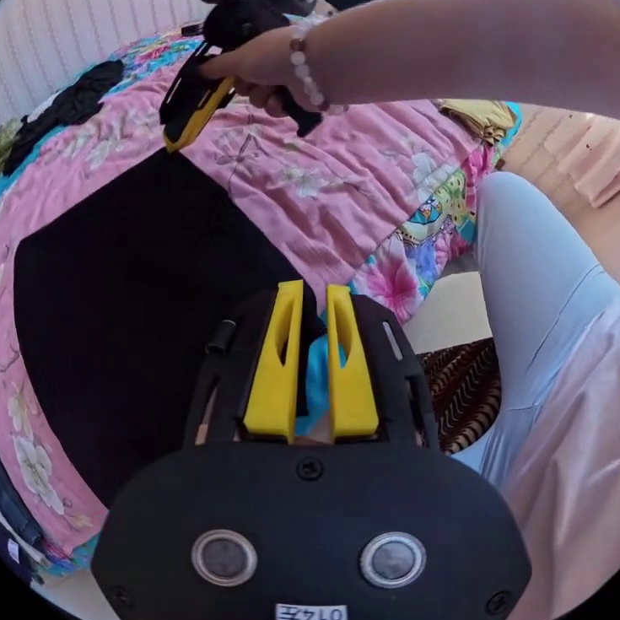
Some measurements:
- Range to the surface at x=457, y=246, in cm?
= 39.7
- Range to the surface at x=257, y=156, in cm?
= 30.4
- Range to the surface at x=297, y=240, in cm?
= 26.7
- Range to the surface at x=468, y=237, in cm?
= 39.3
- Range to the surface at x=390, y=237, in cm?
= 28.9
- Range to the surface at x=353, y=217, in cm?
= 27.6
- the camera and the surface at x=493, y=138 less than 30 cm apart?
= no
- what is distance between the surface at x=468, y=237 and the surface at x=457, y=246
[cm]
= 3.4
